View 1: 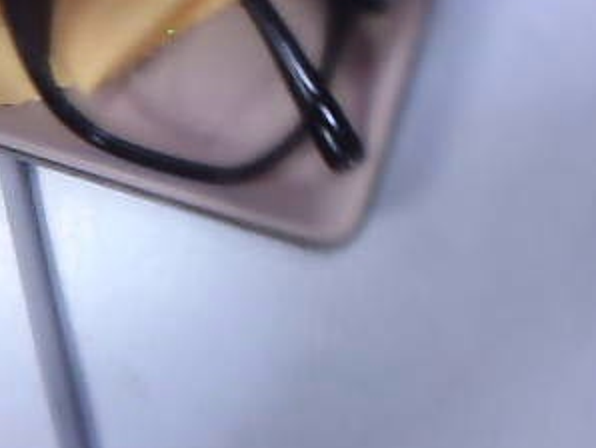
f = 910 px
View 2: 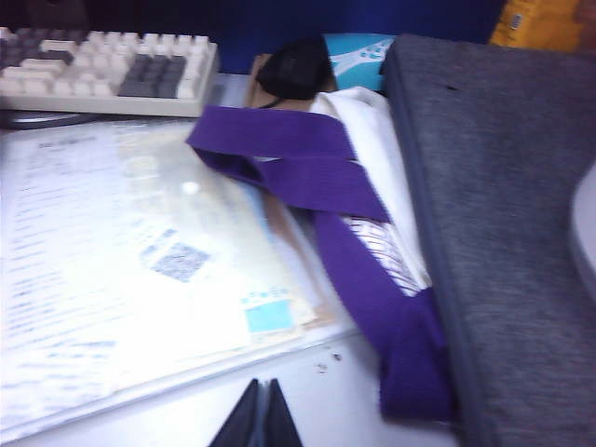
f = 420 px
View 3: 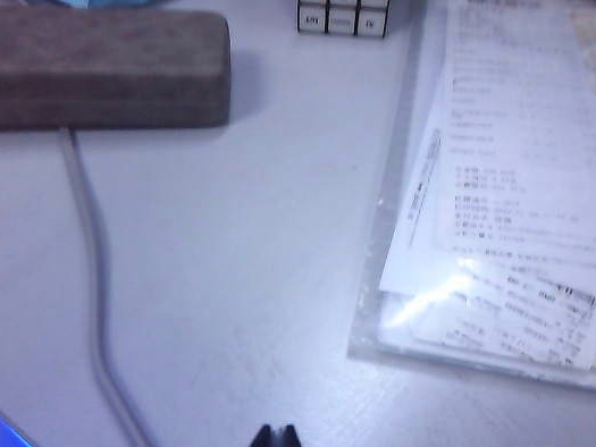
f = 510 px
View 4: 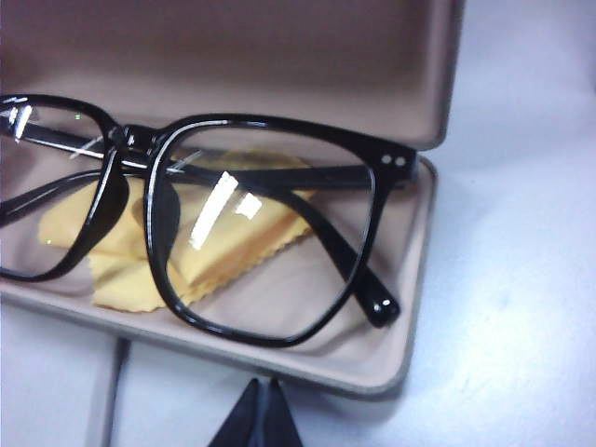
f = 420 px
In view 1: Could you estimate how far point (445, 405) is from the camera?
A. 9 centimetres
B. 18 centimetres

B

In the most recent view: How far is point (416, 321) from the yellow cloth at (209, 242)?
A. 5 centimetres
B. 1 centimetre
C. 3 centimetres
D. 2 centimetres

A

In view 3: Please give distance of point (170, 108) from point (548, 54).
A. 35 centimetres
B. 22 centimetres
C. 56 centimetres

B

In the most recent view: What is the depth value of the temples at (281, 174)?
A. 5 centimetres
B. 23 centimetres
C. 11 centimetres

C

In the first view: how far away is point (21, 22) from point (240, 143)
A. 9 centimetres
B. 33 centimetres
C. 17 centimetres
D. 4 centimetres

D

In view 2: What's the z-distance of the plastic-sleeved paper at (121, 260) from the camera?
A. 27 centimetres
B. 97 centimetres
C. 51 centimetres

A

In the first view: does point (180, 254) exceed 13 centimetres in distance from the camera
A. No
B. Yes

B

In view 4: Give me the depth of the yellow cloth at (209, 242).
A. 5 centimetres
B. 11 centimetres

B

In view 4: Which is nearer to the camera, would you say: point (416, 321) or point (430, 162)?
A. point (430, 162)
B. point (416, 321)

B

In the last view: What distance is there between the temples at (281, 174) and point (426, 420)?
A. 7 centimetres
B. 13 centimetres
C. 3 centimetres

A

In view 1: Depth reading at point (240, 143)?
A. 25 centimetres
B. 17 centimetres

B

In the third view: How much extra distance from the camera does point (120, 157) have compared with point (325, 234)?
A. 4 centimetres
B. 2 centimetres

A

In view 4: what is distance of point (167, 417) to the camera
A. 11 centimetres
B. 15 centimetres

A

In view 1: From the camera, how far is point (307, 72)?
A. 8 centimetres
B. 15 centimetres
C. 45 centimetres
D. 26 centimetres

B

